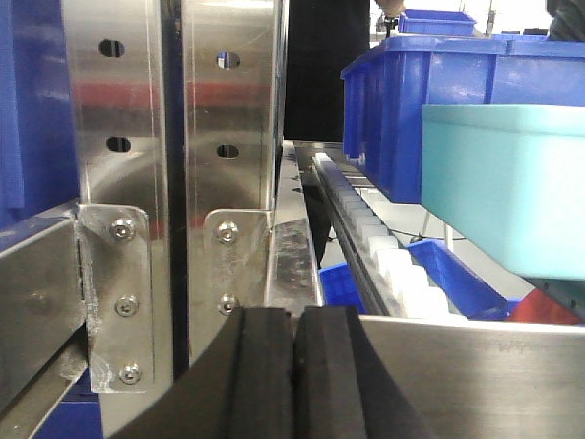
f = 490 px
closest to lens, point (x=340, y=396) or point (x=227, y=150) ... Point (x=340, y=396)
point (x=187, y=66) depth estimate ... 10 inches
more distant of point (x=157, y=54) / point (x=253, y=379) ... Point (x=157, y=54)
